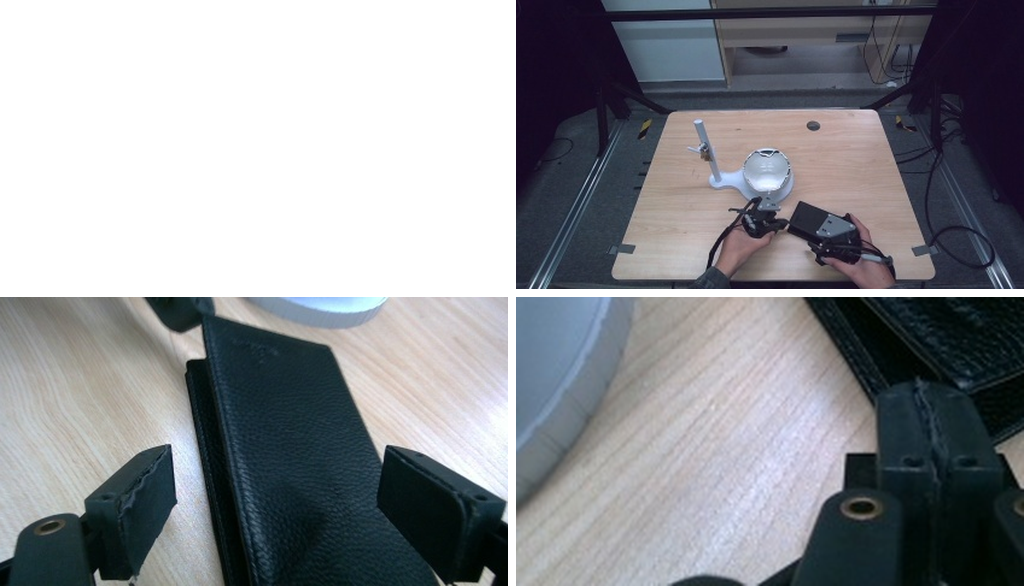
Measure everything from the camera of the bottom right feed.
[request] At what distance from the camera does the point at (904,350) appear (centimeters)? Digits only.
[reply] 11.8
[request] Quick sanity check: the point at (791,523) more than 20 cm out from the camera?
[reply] no
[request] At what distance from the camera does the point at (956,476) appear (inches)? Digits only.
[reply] 2.8
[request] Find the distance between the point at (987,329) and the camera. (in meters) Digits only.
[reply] 0.094
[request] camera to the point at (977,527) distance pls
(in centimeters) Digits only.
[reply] 7.3
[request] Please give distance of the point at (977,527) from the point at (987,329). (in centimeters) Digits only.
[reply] 4.3
